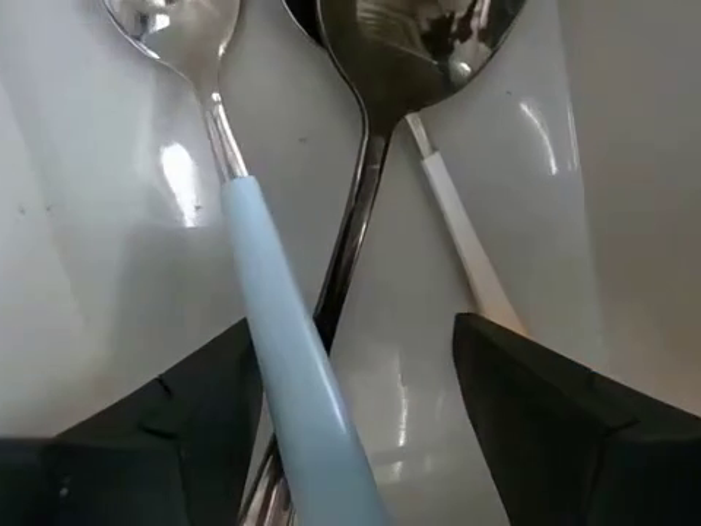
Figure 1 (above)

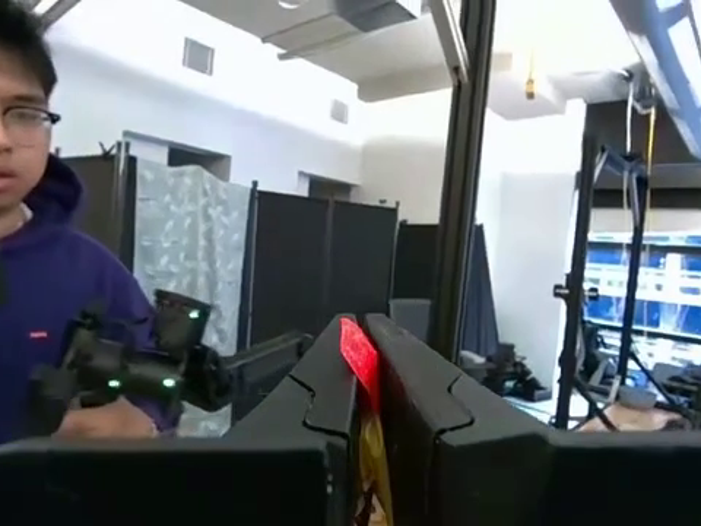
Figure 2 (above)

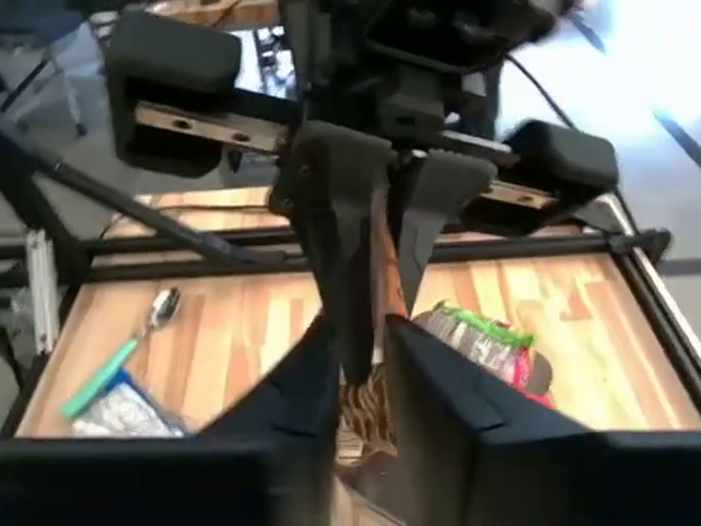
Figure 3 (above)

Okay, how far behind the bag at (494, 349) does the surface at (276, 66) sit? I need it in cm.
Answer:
212.9
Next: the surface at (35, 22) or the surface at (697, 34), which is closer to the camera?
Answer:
surface at (35, 22)
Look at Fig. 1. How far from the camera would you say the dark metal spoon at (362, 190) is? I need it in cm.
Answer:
10.1
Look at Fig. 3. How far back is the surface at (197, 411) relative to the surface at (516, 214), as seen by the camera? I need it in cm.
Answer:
29.0
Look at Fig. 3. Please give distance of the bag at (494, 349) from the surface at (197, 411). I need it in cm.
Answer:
32.0
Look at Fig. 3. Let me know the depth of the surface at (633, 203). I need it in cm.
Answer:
197.7
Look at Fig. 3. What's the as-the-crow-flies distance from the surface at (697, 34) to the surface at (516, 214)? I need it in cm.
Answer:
368.4
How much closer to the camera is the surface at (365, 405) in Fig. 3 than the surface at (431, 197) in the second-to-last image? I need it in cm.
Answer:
444.2
